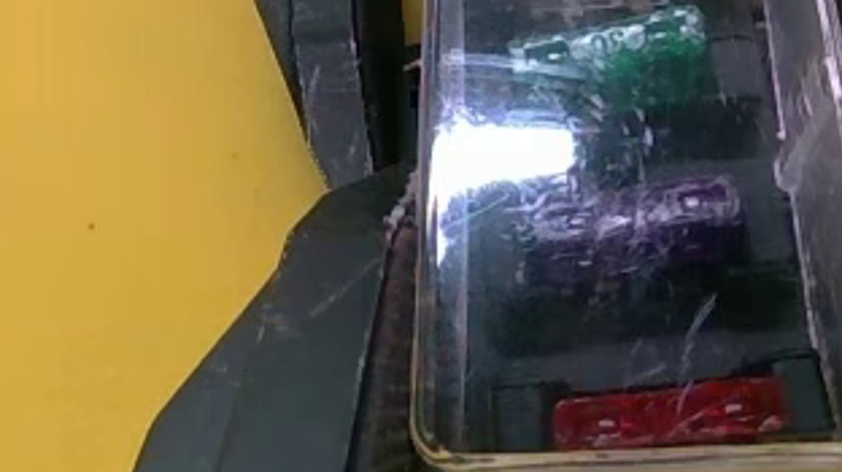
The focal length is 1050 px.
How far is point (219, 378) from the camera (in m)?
0.067
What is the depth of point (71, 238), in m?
0.136
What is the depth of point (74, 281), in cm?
13.3
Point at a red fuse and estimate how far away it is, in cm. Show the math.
Position in the image: (724, 411)
Edge pixels: (553, 427), (784, 406)
Apparent span = √((784 - 553)² + (427 - 406)²) = 232 px
True span ≈ 1.7 cm
Distance = focal length × true span / apparent span = 1050 × 1.7 / 232 = 7.7 cm
